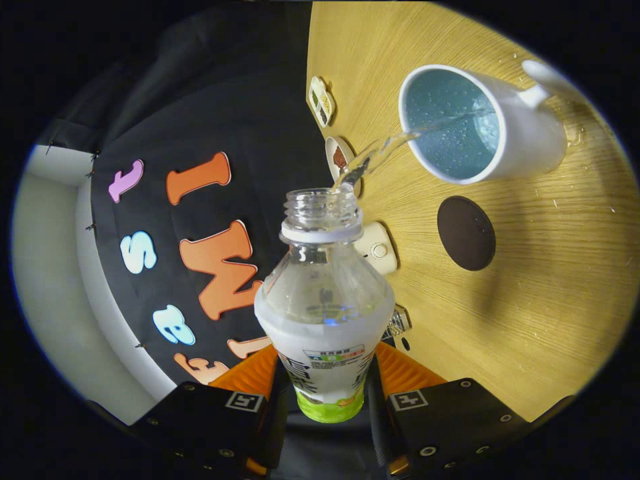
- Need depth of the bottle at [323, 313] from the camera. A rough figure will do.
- Roughly 3 inches.
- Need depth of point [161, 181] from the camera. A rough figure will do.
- Roughly 27 inches.
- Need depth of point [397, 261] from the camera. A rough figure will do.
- Roughly 17 inches.
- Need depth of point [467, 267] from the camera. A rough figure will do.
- Roughly 8 inches.
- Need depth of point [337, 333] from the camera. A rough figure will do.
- Roughly 3 inches.
